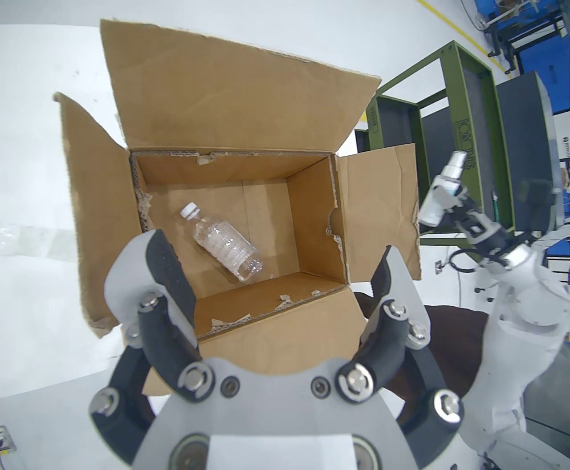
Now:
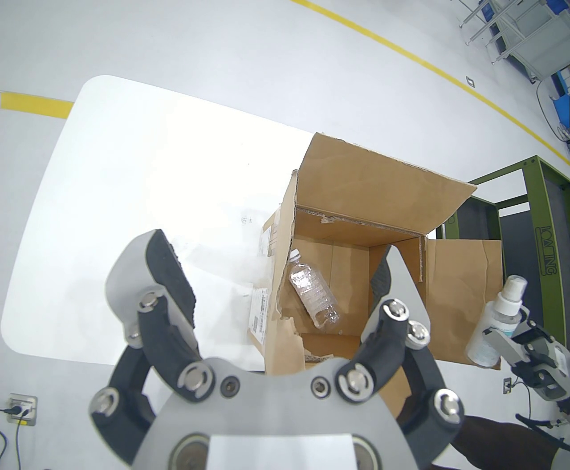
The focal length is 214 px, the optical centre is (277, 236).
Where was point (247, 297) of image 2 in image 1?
hidden
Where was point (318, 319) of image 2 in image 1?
[241, 272]
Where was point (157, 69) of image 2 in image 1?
out of view
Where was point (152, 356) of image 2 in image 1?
on the gripper
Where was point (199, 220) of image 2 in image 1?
[48, 198]
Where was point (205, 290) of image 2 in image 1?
hidden
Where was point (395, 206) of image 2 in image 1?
[286, 122]
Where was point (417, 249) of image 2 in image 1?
[328, 171]
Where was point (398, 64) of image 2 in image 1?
out of view
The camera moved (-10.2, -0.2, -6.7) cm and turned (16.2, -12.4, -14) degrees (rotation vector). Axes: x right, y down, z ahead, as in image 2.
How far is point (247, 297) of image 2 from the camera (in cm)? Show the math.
In image 1: hidden, so can't triangulate
Depth by eye ≈ 45.9 cm
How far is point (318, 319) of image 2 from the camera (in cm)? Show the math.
In image 1: (241, 272)
Lens distortion: small
With the camera's turn undone = (241, 272) rotated by (-16.2, 12.4, 14) degrees = (270, 332)
Disparity in x = 270 - 318 = -48 px
Pixels from centre = 270 - 277 = -7 px
Depth = (focal length · move right - pixels from centre · move ahead) / disparity = (214 · (-10.2) - (-7) · (-6.7)) / (-48) = (-2182.8 - 46.9) / (-48) = -2229.7 / (-48) = 46.5 cm
